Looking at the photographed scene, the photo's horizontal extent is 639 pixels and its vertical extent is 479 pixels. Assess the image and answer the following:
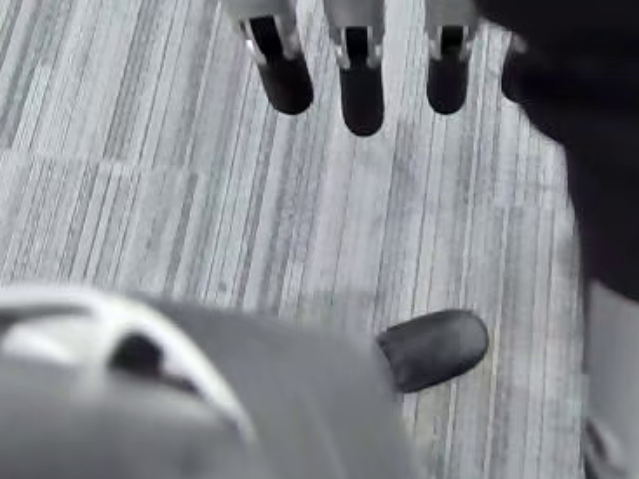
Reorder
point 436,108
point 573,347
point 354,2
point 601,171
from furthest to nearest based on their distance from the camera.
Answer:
point 573,347
point 436,108
point 354,2
point 601,171

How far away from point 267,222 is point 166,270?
0.389 ft

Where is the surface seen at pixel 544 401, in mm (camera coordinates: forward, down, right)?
(537, 171, 236)

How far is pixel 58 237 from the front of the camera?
64.8 cm

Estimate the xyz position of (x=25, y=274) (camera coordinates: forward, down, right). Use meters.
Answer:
(0.647, 0.034, -0.310)

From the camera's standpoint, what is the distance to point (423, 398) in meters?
0.557

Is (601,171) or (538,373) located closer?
(601,171)

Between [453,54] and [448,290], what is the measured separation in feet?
1.479

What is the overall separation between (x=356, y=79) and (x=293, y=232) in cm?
44.4

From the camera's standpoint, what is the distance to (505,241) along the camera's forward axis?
1.855 ft

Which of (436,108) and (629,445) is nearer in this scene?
(629,445)

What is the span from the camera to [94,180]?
0.653 m

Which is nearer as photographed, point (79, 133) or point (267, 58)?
point (267, 58)

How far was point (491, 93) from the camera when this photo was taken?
23.39 inches

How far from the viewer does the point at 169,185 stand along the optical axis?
63.8cm

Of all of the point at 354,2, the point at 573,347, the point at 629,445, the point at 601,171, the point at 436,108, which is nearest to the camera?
the point at 601,171

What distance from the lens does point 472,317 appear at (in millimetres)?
556

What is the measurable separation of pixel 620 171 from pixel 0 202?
0.720 metres

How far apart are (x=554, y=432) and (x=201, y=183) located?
18.53 inches

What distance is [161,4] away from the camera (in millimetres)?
678

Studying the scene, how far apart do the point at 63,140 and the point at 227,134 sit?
186mm

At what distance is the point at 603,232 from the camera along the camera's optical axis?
0.205 ft

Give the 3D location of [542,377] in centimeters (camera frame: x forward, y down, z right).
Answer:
(54.0, 14.7, 23.6)
